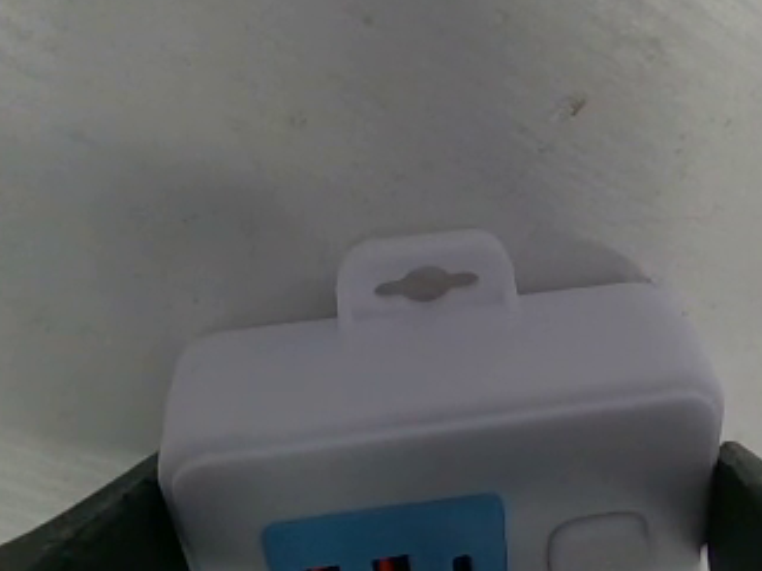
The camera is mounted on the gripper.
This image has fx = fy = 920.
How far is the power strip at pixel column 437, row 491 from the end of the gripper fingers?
25 millimetres

